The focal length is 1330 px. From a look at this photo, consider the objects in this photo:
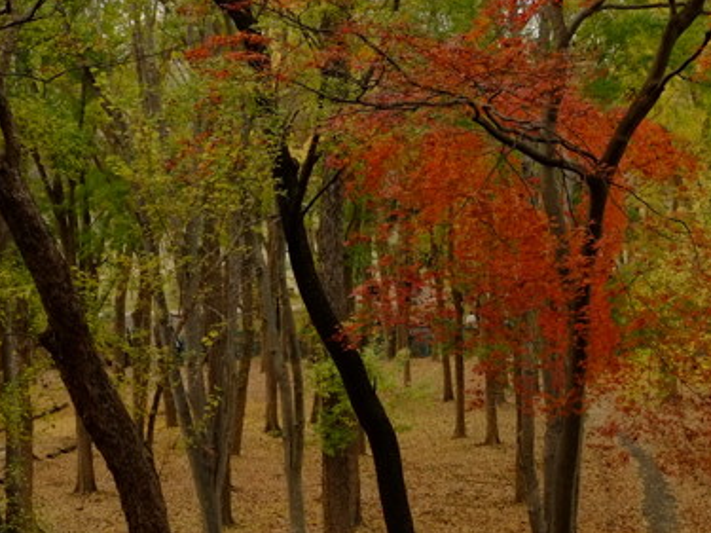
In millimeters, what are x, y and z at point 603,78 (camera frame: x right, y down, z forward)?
(4250, -3218, 22312)

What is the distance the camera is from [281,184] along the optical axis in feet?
39.7

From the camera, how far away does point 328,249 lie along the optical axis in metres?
16.9

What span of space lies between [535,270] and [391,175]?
95.0 inches

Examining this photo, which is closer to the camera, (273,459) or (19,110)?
(19,110)

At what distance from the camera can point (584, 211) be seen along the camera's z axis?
41.2 ft

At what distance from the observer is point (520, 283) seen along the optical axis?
11.3m

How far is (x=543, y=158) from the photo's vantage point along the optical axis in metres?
9.31

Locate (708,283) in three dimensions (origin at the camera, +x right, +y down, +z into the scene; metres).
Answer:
(3.28, 0.17, 12.11)

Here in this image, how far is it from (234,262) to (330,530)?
183 inches

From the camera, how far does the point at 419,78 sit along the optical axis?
391 inches

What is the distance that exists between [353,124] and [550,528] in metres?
3.36

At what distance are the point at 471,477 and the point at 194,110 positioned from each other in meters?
15.8

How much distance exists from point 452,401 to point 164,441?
775 centimetres

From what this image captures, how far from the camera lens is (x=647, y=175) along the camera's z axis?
11.4 meters

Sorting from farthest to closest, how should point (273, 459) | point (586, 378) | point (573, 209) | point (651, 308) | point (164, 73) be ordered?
point (273, 459) → point (164, 73) → point (651, 308) → point (573, 209) → point (586, 378)

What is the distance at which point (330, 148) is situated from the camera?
11.8m

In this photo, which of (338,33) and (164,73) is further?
(164,73)

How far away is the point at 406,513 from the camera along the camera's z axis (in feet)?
41.0

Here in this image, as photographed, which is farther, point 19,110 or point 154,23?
point 154,23

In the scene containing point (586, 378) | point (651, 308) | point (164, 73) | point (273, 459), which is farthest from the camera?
point (273, 459)

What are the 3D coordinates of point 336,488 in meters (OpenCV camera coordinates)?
(-0.19, 2.59, 15.93)

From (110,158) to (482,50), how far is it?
5820mm
